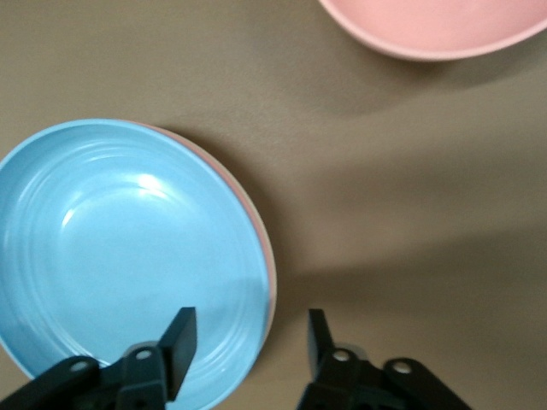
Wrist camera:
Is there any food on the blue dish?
No, it's empty.
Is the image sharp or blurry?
Blurry
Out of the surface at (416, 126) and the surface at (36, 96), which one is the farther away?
The surface at (36, 96).
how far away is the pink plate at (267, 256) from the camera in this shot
Approximately 0.190 metres.
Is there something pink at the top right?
Yes, a pink dish.
